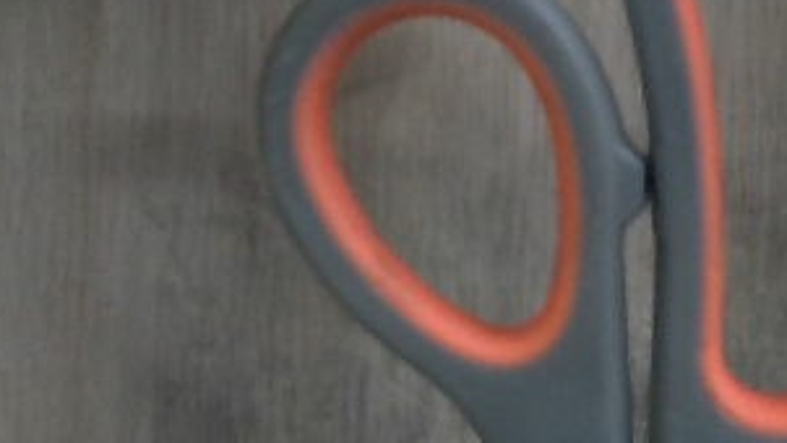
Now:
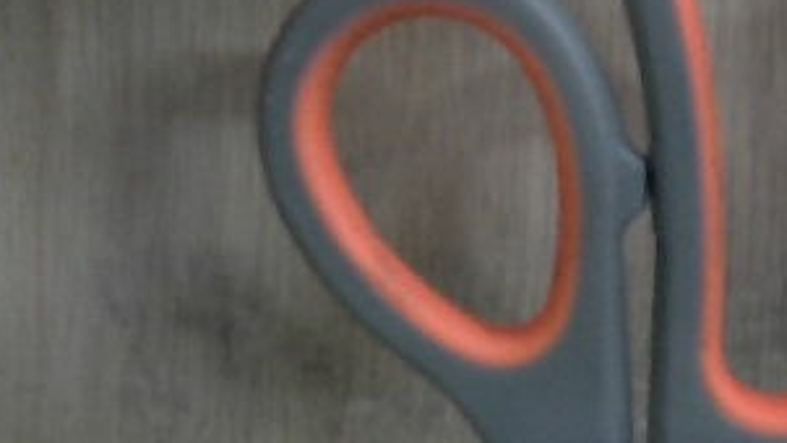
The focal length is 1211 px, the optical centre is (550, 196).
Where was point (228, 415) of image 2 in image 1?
[253, 307]
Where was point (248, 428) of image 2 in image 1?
[271, 318]
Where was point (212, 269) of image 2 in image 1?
[239, 176]
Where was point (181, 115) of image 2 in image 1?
[212, 39]
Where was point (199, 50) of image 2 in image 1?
out of view
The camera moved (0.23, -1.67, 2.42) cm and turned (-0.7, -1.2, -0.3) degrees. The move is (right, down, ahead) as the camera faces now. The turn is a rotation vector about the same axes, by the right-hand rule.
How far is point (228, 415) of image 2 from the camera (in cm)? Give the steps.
Same point in image 1: (253, 307)
Lens distortion: small
Without the rotation = (253, 307) rotated by (0.7, 1.2, 0.3) degrees = (280, 290)
Parallax in y = 290 − 415 = -125 px
Pixels from centre = 290 − 196 = 94 px
Depth = (focal length × move down − pixels from centre × move ahead) / parallax = (1211 × (-1.67) − 94 × 2.42) / (-125) = (-2022.37 − 227.48) / (-125) = -2249.85 / (-125) = 18.0 cm
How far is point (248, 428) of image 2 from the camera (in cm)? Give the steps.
Same point in image 1: (271, 318)
Lens distortion: small
Without the rotation = (271, 318) rotated by (0.7, 1.2, 0.3) degrees = (297, 301)
Parallax in y = 301 − 428 = -127 px
Pixels from centre = 301 − 196 = 105 px
Depth = (focal length × move down − pixels from centre × move ahead) / parallax = (1211 × (-1.67) − 105 × 2.42) / (-127) = (-2022.37 − 254.1) / (-127) = -2276.47 / (-127) = 17.9 cm
